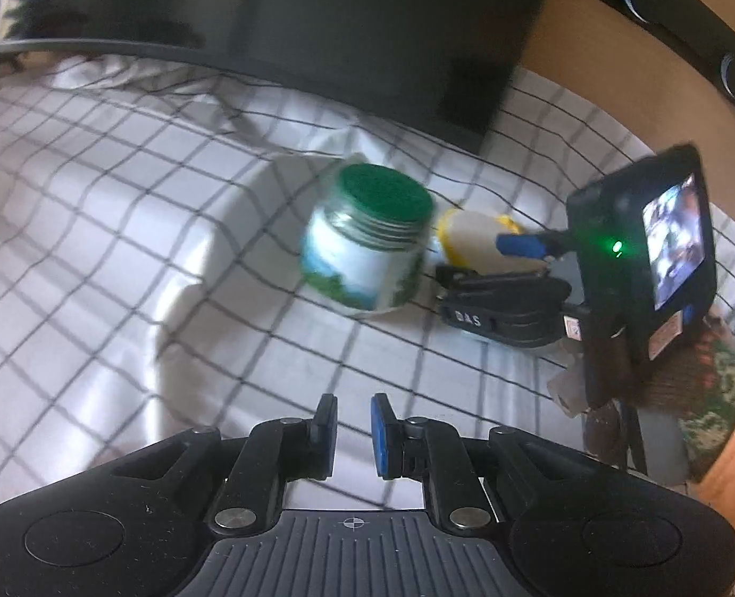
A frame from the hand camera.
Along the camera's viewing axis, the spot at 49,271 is 8 inches out.
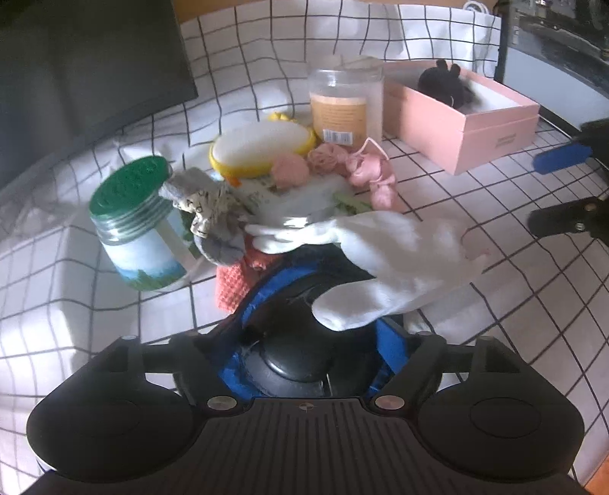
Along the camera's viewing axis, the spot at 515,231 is 8 inches out.
